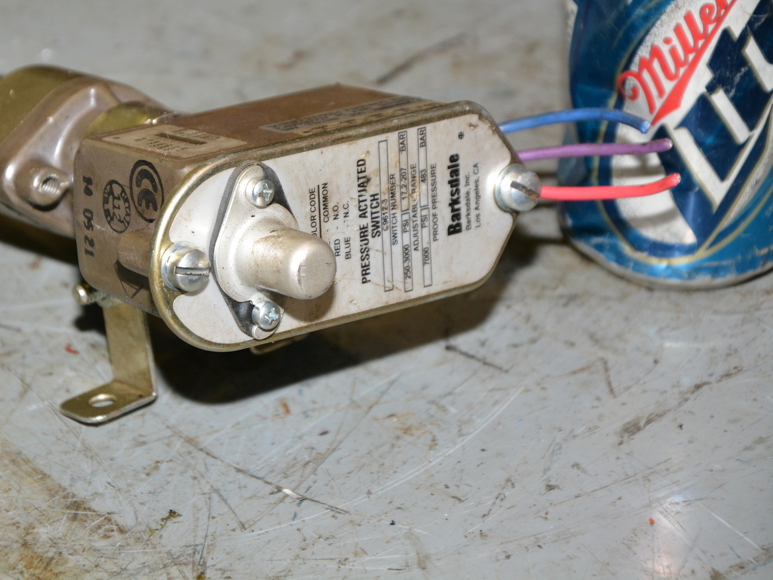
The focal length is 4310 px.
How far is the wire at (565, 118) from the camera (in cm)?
105.7
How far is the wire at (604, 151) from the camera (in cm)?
106.5
